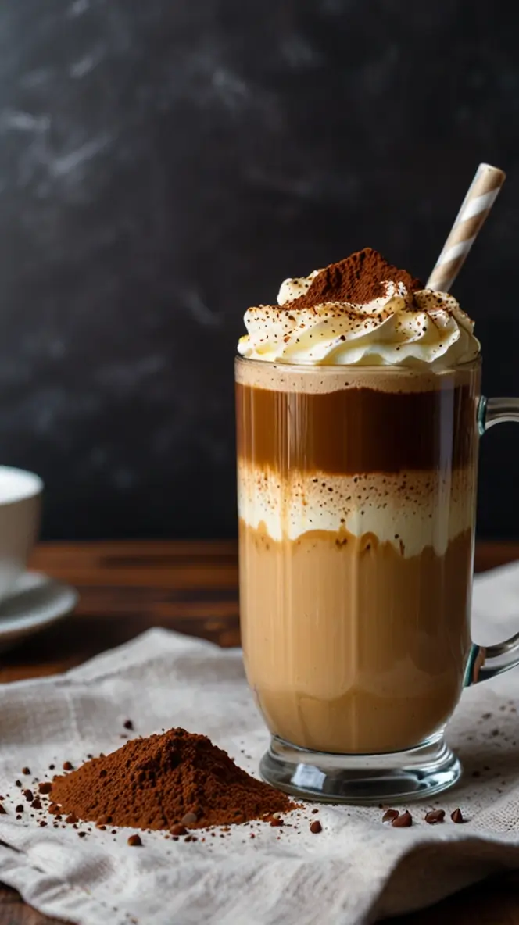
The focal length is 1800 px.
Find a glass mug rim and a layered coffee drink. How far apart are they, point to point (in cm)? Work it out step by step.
Glass mug rim: pixel (363, 366), depth ≈ 54.5 cm
Layered coffee drink: pixel (358, 508), depth ≈ 55.4 cm
Difference across the image ≈ 4.3 cm
Depth difference = 55.4 − 54.5 = 0.9 cm
Total distance = √(difference across the image² + depth difference²) = √(4.3² + 0.9²) = 4.4 cm
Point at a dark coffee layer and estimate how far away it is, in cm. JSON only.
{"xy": [356, 428], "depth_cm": 54.8}
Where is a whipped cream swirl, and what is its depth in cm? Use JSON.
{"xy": [362, 330], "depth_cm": 54.2}
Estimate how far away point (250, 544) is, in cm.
58.4
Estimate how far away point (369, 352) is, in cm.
54.4
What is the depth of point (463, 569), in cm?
57.9
